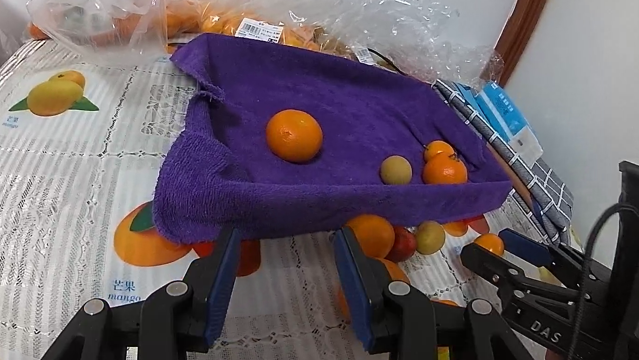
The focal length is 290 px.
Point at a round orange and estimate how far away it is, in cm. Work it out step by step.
Location: (293, 131)
Edges: (265, 130), (322, 141)
Size in the image = sqrt((322 - 265)^2 + (141 - 130)^2) = 58 px
Real size: about 4.1 cm
Depth = focal length * real size / size in the image = 290 * 4.1 / 58 = 20.5 cm
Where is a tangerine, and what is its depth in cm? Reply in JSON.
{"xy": [445, 169], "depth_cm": 22.5}
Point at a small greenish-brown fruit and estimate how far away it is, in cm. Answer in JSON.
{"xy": [396, 171], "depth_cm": 21.5}
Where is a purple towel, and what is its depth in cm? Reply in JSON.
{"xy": [221, 175], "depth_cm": 13.3}
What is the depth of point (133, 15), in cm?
20.3
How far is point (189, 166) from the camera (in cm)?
12.9
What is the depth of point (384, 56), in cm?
40.8
